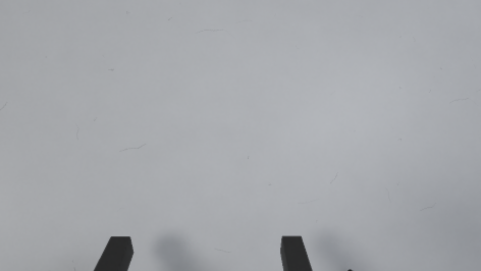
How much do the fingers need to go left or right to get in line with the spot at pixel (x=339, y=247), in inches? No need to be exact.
Right 3 in
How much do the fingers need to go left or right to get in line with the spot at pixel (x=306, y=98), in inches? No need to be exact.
Right 2 in
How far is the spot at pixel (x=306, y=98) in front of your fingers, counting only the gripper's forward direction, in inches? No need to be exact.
3 in
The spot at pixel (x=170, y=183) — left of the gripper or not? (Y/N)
Y
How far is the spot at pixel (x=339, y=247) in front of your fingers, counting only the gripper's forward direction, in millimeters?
29 mm
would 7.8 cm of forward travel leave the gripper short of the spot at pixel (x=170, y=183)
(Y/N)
N
